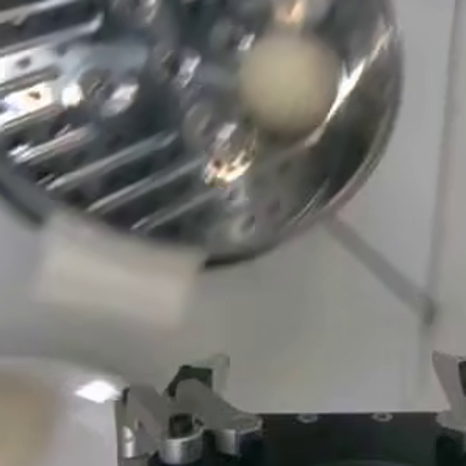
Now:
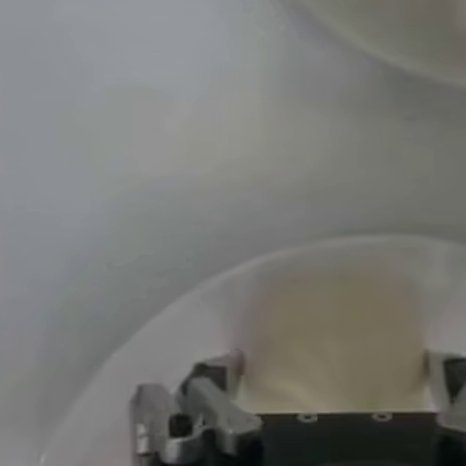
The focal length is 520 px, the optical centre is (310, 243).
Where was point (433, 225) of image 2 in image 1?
[72, 351]
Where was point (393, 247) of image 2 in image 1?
[33, 363]
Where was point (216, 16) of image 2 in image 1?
out of view
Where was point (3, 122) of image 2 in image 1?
out of view
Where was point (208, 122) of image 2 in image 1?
out of view
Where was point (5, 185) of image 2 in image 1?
out of view
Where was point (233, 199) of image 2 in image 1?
out of view
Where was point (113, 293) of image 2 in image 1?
out of view
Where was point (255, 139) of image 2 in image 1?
out of view
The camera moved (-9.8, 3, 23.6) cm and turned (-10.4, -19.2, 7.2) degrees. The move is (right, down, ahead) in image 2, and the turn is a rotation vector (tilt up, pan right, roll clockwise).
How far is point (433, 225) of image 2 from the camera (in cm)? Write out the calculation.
In image 1: (72, 351)
Lens distortion: small
Without the rotation = (72, 351) rotated by (10.4, 19.2, -7.2) degrees = (272, 265)
Shift in x = 272 - 433 = -161 px
Pixels from centre = 272 - 310 = -38 px
Depth = (focal length * move right - pixels from centre * move ahead) / shift = (520 * (-9.8) - (-38) * 23.6) / (-161) = (-5096 - (-896.8)) / (-161) = -4199.2 / (-161) = 26.1 cm
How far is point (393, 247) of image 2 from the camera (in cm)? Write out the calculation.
In image 1: (33, 363)
Lens distortion: small
Without the rotation = (33, 363) rotated by (10.4, 19.2, -7.2) degrees = (242, 278)
Shift in x = 242 - 393 = -151 px
Pixels from centre = 242 - 310 = -68 px
Depth = (focal length * move right - pixels from centre * move ahead) / shift = (520 * (-9.8) - (-68) * 23.6) / (-151) = (-5096 - (-1604.8)) / (-151) = -3491.2 / (-151) = 23.1 cm
